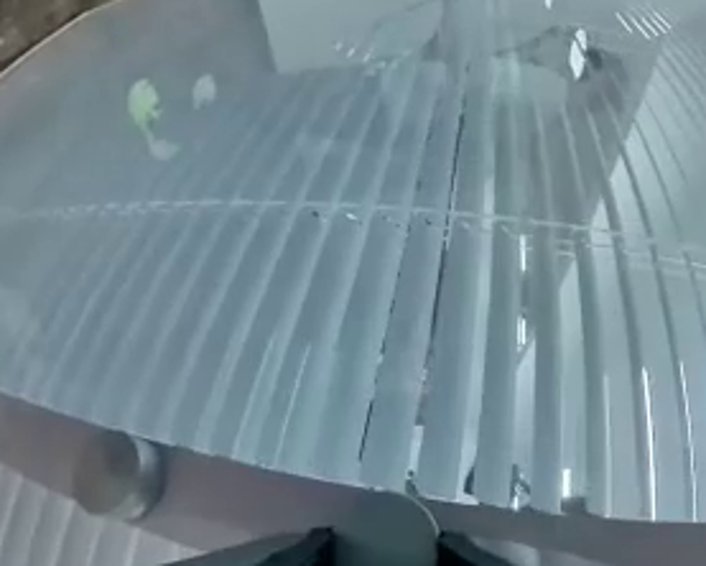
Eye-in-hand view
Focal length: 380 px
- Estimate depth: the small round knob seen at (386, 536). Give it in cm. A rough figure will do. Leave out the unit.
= 10
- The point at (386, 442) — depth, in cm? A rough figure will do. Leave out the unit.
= 13
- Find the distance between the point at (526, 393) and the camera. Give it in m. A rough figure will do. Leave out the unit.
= 0.14
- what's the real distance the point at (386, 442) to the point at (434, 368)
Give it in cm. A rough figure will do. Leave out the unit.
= 4
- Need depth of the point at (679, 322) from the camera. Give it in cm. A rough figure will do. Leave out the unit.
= 15
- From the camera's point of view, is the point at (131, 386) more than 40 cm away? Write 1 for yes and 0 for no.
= 0
